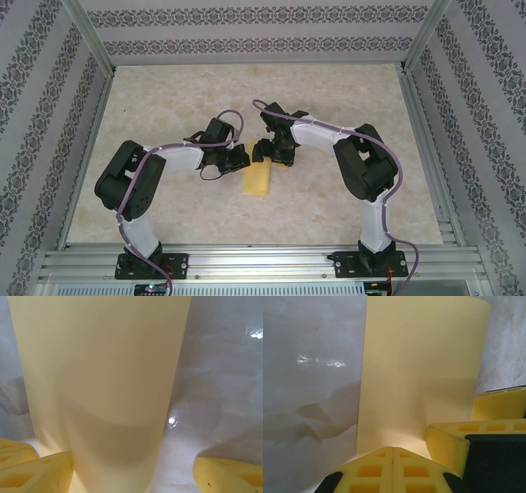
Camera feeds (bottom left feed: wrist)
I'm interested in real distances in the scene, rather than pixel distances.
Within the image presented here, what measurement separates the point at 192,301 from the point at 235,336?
19 millimetres

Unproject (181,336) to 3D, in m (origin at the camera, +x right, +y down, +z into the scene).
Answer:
(0.019, -0.021, 0.065)

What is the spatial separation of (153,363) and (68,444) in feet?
0.226

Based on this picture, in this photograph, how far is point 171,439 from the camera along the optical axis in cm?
8.6

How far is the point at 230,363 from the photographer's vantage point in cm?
6.4

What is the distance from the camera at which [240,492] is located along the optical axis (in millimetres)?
60

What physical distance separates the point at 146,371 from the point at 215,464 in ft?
0.159

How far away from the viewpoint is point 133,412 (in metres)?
0.083

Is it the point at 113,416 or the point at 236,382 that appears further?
the point at 113,416

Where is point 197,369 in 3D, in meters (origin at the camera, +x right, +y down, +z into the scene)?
(0.025, -0.010, 0.069)

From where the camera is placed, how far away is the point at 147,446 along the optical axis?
0.294 feet

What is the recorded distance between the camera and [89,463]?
0.104 m

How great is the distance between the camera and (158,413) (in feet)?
0.264

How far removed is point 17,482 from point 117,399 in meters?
0.050

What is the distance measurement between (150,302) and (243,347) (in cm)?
3.6

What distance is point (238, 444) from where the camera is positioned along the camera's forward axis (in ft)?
0.249

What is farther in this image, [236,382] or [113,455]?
[113,455]

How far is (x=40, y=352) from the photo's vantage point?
0.086m

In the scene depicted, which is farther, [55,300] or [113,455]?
[113,455]

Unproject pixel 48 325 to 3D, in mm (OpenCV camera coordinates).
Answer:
(-36, -30, 78)
